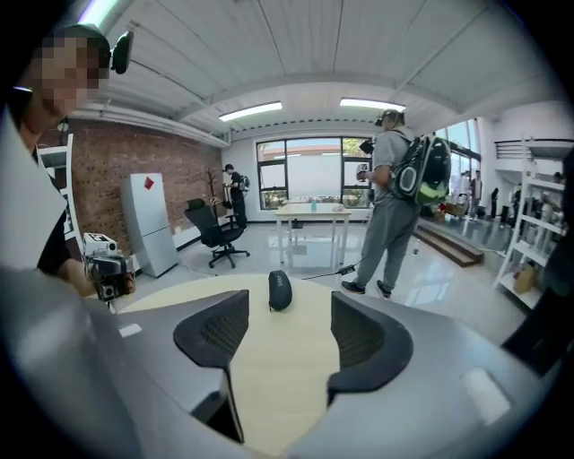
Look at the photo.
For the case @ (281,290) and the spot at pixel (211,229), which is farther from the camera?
spot at pixel (211,229)
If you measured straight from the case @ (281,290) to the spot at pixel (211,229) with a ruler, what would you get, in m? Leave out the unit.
1.74
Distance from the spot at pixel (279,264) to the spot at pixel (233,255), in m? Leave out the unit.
0.93
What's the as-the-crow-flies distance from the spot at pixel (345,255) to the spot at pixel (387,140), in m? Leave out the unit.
1.80
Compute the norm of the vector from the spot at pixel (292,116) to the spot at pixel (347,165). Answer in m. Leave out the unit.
2.15
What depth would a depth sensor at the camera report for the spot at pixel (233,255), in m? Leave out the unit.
2.36
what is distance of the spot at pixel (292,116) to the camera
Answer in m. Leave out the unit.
2.94
